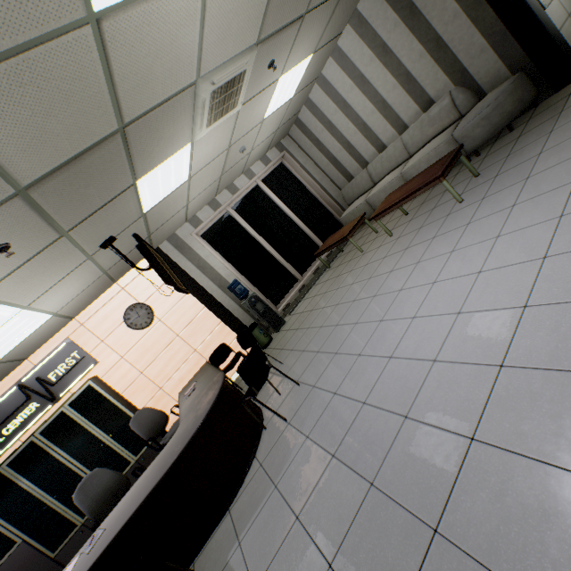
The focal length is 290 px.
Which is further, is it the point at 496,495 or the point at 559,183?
the point at 559,183

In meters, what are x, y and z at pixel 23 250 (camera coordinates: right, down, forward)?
(-2.65, -0.36, 2.89)

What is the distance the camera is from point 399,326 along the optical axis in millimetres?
2965

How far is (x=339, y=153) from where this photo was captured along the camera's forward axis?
7562mm

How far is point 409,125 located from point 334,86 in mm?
1886

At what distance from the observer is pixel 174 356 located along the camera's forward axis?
6137mm

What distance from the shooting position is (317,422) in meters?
2.84

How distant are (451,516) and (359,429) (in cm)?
94

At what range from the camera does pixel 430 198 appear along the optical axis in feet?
17.1

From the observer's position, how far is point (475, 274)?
8.59ft

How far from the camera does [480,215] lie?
3.35m

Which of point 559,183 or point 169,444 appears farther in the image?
point 169,444

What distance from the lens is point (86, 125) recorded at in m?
2.35

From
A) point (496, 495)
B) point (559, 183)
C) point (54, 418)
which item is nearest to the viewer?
point (496, 495)

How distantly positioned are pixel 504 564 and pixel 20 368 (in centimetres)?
702

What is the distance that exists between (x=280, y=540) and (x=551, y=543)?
1.72 m

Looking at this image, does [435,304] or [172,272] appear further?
[172,272]

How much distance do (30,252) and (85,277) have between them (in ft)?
5.44

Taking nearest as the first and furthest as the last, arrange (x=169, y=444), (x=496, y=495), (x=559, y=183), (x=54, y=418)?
(x=496, y=495) → (x=559, y=183) → (x=169, y=444) → (x=54, y=418)

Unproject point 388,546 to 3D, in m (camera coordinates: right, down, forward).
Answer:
(0.55, 1.39, 1.52)

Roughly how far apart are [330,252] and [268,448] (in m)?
5.74

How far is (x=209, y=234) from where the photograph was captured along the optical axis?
7.07 metres

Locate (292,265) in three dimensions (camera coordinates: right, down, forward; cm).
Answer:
(18, -54, 772)
